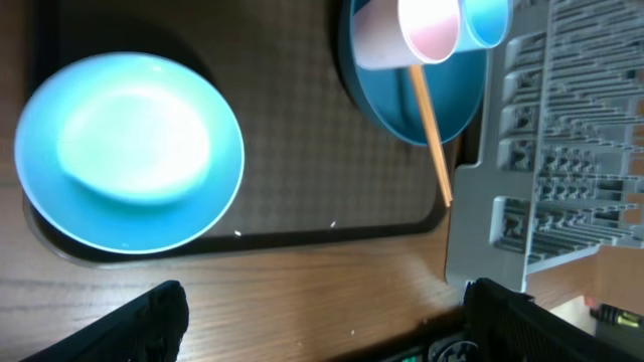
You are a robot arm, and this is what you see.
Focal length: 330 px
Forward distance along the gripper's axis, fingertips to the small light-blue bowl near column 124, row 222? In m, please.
Around 0.110 m.
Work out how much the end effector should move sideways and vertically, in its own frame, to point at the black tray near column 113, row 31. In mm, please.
Left 142 mm, up 67 mm.
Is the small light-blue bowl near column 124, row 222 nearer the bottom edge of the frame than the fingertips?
No.
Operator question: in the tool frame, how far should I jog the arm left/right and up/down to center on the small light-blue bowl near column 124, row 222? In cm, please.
Left 13.2 cm, down 4.7 cm.
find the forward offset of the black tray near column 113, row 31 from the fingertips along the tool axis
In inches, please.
Around 6.7 in.
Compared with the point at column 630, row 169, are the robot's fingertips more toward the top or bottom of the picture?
Bottom.
